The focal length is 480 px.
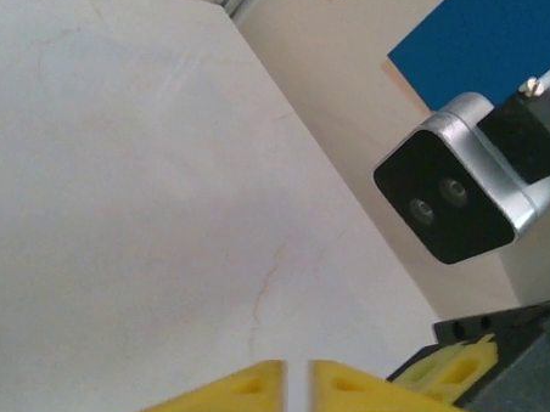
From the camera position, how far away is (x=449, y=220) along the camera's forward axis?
145 millimetres

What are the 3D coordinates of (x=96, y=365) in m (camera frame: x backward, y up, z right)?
(-0.272, -0.090, -0.101)

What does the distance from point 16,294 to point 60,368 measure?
48 mm

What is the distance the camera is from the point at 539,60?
1.733ft

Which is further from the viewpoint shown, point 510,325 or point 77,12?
point 77,12

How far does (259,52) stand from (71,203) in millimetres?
490

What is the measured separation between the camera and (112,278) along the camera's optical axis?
312 millimetres

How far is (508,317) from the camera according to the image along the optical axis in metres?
0.134

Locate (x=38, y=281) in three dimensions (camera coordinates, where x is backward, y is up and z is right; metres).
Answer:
(-0.279, -0.044, -0.137)

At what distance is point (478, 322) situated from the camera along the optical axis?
14.5 cm

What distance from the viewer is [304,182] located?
54.6 centimetres

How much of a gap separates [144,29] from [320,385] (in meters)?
0.511

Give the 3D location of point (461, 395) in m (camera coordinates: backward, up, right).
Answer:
(-0.100, -0.041, 0.040)

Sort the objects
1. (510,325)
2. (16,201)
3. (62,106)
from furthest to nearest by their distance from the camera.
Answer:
(62,106)
(16,201)
(510,325)

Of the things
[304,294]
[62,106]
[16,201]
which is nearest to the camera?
[16,201]

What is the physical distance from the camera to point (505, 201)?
126 mm

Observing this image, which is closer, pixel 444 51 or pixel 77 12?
pixel 77 12

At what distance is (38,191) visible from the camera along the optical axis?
0.314 m

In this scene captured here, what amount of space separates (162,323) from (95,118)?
179 millimetres

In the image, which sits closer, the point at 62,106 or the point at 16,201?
the point at 16,201

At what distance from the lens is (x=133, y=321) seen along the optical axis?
0.994 ft

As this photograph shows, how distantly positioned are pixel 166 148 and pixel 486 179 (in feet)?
1.102

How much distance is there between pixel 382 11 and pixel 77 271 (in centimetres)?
51.4
